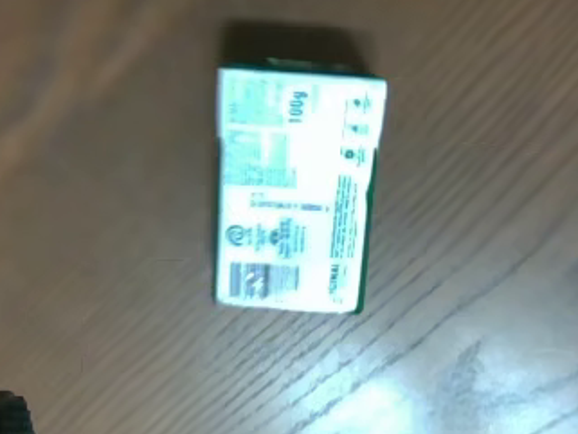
pixel (281,366) distance from pixel (357,433) (centimetres) = 4.7
pixel (150,42) / pixel (326,395) distance (centimetres) = 16.3
distance from camera to pixel (281,366) (centimetres) = 25.2
